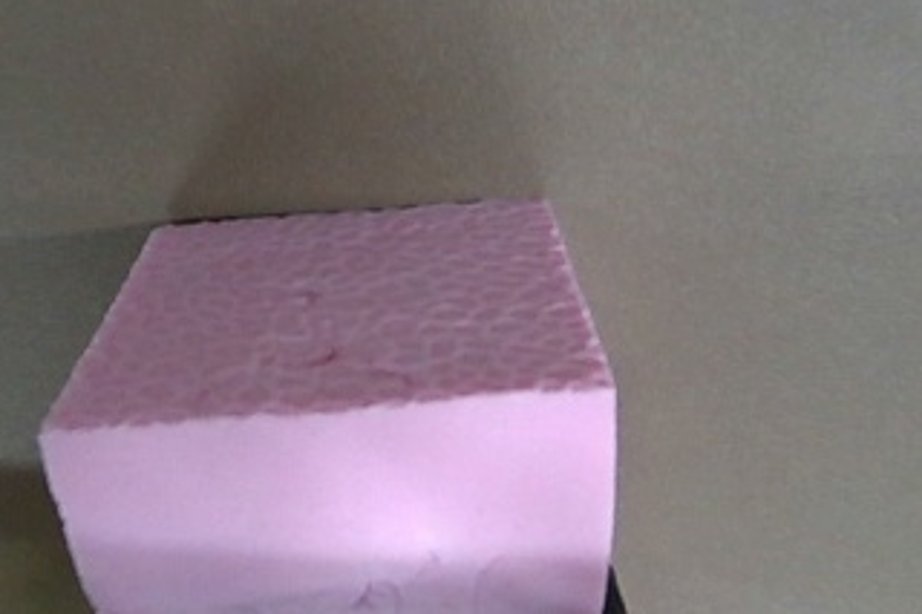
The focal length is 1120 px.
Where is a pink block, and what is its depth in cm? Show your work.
Position in the image: (329, 433)
Edge pixels: (79, 571), (610, 531)
Span in pixels = sqrt((610 - 79)^2 + (571 - 531)^2) = 533 px
Physical span ≈ 5.8 cm
Distance = focal length * physical span / span in pixels = 1120 * 5.8 / 533 = 12.2 cm
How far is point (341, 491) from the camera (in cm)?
11.9
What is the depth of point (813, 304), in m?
0.175
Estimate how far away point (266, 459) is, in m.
0.116
